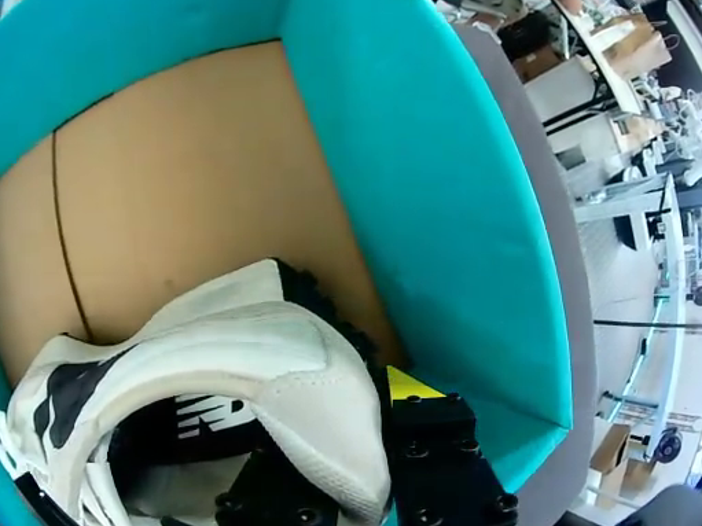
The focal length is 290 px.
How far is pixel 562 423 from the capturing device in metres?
0.08

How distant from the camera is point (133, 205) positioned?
5.88 inches

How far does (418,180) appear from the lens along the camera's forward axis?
11.8cm

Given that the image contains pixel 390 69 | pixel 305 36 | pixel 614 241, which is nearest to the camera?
pixel 390 69

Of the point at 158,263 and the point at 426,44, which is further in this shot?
the point at 158,263

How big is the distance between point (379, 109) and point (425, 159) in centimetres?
3.6

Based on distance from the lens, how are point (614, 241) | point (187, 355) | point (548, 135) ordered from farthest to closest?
point (614, 241)
point (548, 135)
point (187, 355)

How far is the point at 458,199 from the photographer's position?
10.1 cm

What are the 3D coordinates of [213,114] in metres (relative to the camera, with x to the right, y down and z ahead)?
(-0.098, -0.103, 0.167)

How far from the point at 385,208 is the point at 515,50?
86.35 inches

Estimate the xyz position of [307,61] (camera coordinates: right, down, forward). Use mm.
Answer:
(-32, -135, 159)

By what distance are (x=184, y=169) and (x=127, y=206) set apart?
0.05m

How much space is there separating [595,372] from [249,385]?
53.8cm

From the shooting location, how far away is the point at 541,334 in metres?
0.09

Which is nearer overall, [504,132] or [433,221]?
[504,132]

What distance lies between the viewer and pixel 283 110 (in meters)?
0.18

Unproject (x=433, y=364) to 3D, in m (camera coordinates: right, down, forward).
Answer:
(0.052, 0.065, 0.172)

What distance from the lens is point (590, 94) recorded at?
40.97 inches

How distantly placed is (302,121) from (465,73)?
0.14m

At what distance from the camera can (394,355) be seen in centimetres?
20.4

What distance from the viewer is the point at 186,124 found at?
161 millimetres

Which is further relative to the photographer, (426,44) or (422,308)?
(422,308)

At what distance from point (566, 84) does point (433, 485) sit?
6.737 ft
